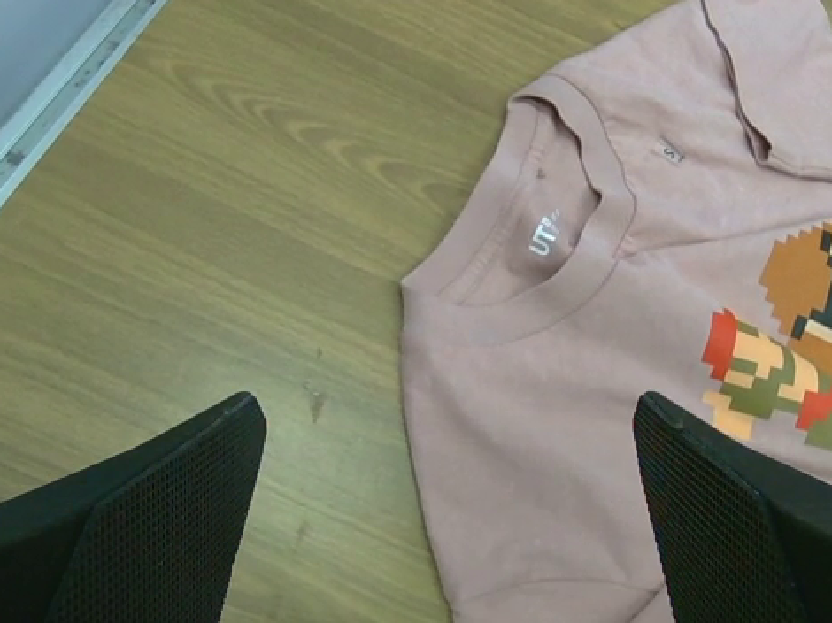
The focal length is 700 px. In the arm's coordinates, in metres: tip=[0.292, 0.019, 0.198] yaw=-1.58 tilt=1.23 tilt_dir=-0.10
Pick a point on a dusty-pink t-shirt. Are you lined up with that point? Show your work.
Dusty-pink t-shirt: at (707, 218)
Spot straight below the gripper: (363, 496)
Offset right in the image: about 0.189 m
Offset up in the image: about 0.159 m
Image right, in the arm's axes = (cos(yaw), sin(yaw)) = (cos(-1.58), sin(-1.58)) = (-0.009, -1.000)
Image up, in the arm's axes = (-sin(yaw), cos(yaw)) = (1.000, -0.009)
Move = offset right * image right + offset up * image up = 0.189 * (-0.009, -1.000) + 0.159 * (1.000, -0.009) = (0.157, -0.190) m
Goal = tip + move = (0.292, 0.019) + (0.157, -0.190) = (0.449, -0.171) m
Distance to move = sqrt(0.157^2 + (-0.190)^2) = 0.246 m
Lined up (within 0.02 m)? 0.246 >= 0.02, so no
